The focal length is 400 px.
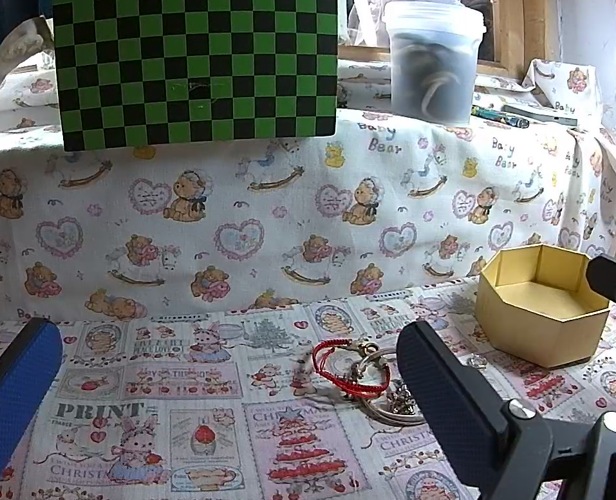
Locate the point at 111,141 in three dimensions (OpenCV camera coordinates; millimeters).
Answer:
(-115, -64, 206)

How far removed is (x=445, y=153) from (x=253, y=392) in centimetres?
23.3

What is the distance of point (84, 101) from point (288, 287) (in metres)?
0.207

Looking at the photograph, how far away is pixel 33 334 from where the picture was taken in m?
0.082

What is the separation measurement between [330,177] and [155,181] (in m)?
0.123

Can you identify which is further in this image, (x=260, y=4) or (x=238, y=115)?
(x=238, y=115)

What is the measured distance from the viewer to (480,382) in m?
0.082

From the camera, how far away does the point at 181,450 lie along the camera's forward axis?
18.0 cm

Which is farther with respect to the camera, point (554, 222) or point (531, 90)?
point (531, 90)

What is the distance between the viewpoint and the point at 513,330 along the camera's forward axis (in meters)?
0.260

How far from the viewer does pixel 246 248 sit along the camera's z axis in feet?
0.949

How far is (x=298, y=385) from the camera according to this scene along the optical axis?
0.240 metres

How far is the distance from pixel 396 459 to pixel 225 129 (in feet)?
0.703

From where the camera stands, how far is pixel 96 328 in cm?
26.7

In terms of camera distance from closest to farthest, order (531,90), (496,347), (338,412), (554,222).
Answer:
(338,412) < (496,347) < (554,222) < (531,90)

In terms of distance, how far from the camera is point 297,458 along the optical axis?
18.9cm

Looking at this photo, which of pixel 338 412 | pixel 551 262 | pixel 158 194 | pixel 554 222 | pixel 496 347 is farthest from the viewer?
pixel 554 222

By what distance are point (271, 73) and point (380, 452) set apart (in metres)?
0.225

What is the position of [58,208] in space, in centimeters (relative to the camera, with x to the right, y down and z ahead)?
(-16.9, -2.6, 23.0)

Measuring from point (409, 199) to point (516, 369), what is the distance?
0.525 ft

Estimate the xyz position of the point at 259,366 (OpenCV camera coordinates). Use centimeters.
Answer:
(-3.0, 7.7, 25.4)

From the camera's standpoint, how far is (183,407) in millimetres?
209
